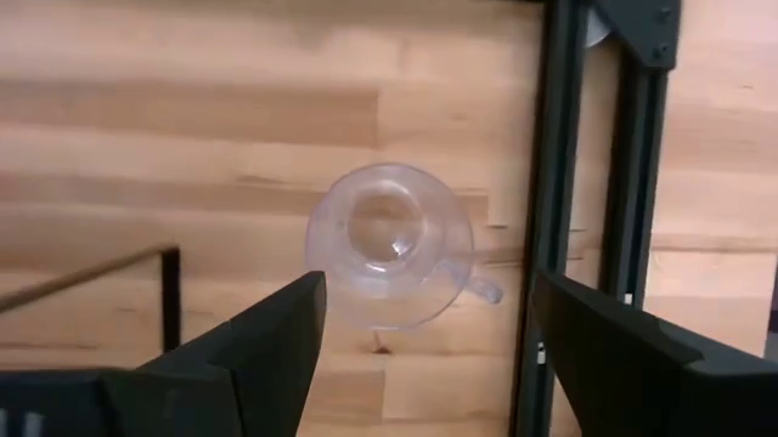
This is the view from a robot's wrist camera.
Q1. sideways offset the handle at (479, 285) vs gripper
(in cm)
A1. Just about 4.4 cm to the right.

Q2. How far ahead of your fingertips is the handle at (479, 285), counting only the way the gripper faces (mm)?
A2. Close to 137 mm.

